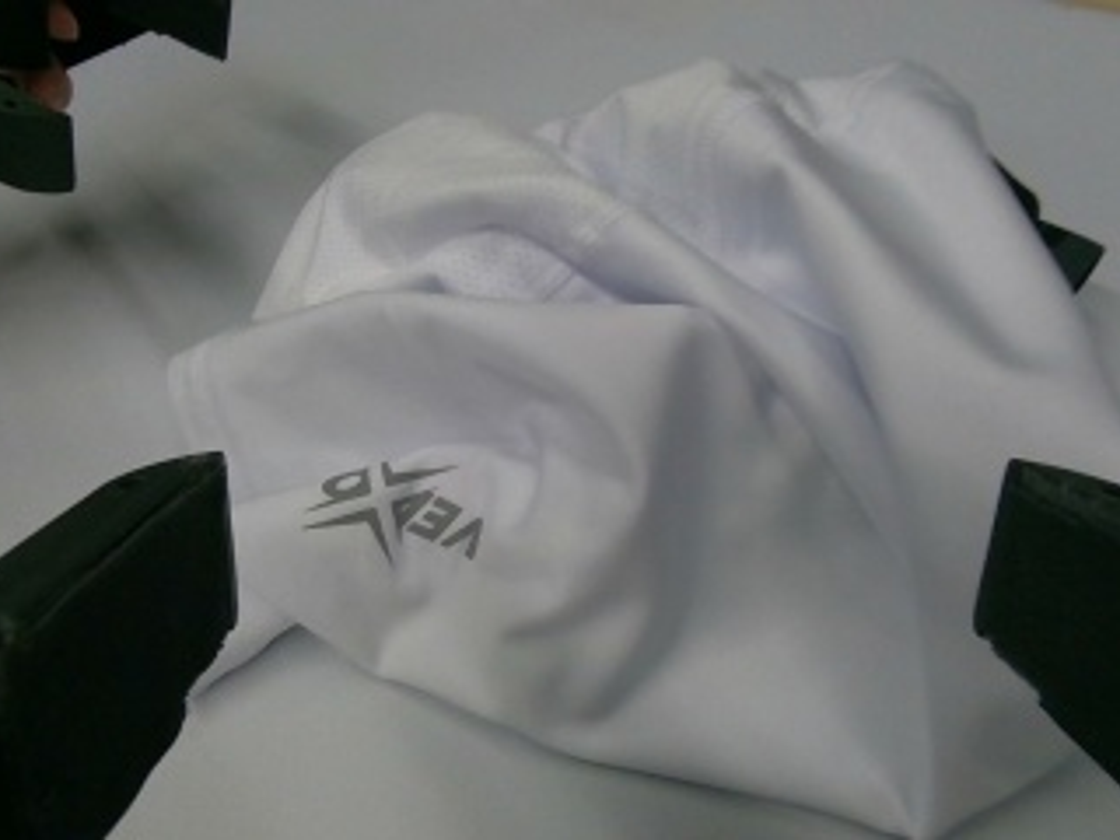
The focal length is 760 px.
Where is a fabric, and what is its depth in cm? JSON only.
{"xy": [649, 365], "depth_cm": 14.2}
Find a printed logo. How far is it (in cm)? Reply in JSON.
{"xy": [400, 512], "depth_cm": 16.5}
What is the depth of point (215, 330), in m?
0.26
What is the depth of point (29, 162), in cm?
18.9
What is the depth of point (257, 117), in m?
0.35
